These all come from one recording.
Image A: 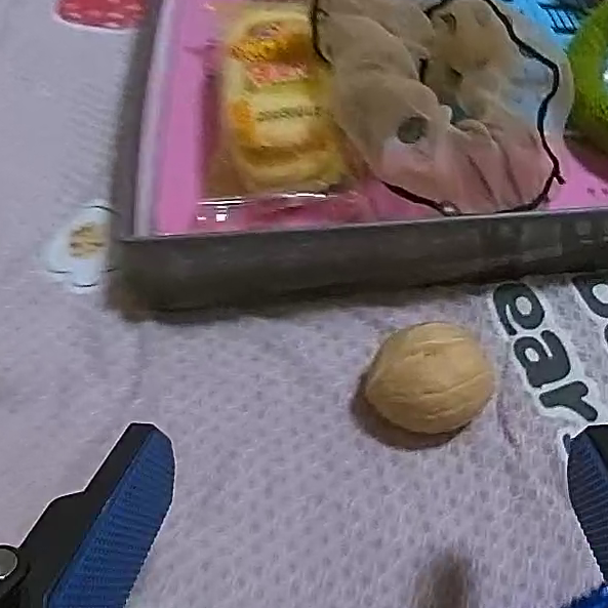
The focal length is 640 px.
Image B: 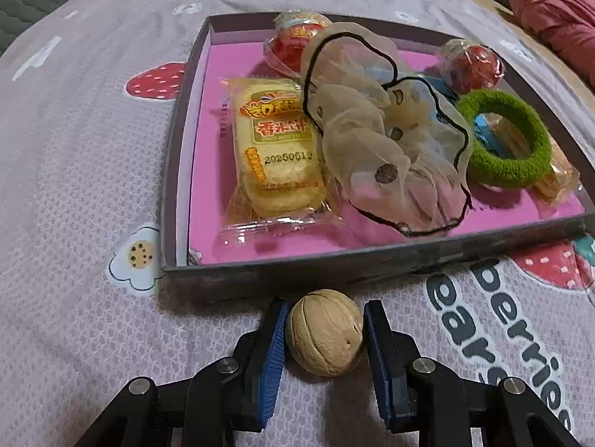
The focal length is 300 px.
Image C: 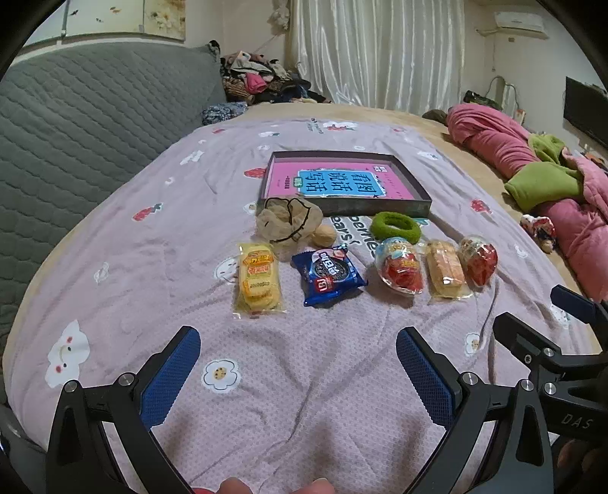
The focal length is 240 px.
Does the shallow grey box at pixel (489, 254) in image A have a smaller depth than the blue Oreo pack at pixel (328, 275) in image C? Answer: Yes
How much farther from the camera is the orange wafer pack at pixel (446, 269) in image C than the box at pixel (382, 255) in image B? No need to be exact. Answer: 13 cm
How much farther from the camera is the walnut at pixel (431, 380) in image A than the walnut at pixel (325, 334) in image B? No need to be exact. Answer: 7 cm
